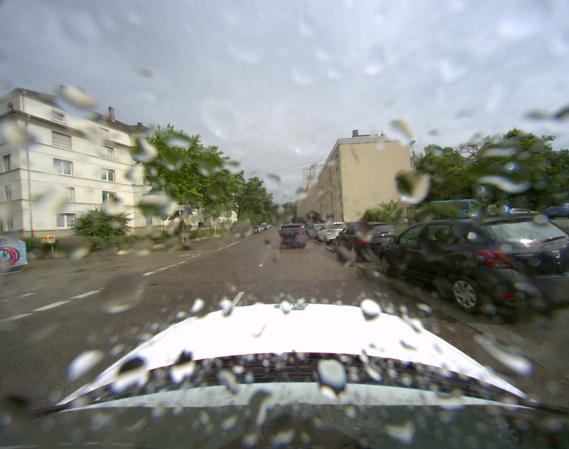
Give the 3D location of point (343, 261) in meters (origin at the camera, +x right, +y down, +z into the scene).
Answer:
(2.17, 1.49, 8.35)

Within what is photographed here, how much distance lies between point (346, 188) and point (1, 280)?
123ft

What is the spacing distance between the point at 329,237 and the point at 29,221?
29.6m

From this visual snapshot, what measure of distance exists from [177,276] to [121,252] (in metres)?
9.97

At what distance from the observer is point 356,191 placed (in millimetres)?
37737

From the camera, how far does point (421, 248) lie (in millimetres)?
4402

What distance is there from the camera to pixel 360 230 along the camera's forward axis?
823 cm

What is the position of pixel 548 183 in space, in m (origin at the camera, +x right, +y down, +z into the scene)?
(35.86, -5.37, 29.42)

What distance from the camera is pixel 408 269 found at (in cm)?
493

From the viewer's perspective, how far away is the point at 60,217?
2382 cm

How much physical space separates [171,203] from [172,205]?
21cm

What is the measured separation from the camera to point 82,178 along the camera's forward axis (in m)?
25.7

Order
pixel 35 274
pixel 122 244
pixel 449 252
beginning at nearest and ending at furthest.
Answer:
pixel 449 252 → pixel 35 274 → pixel 122 244

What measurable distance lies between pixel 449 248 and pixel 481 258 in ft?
2.02

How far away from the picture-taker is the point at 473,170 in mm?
9965

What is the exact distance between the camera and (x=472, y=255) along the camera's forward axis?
330cm

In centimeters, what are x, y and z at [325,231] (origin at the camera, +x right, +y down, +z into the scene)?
(258, 55, 1463)

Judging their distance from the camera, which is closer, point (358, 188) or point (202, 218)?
point (358, 188)

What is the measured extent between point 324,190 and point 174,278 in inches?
2120

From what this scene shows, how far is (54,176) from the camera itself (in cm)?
2331

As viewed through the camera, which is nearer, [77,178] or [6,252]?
[6,252]

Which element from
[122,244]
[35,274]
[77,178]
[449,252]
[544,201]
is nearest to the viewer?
[449,252]

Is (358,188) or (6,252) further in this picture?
(358,188)
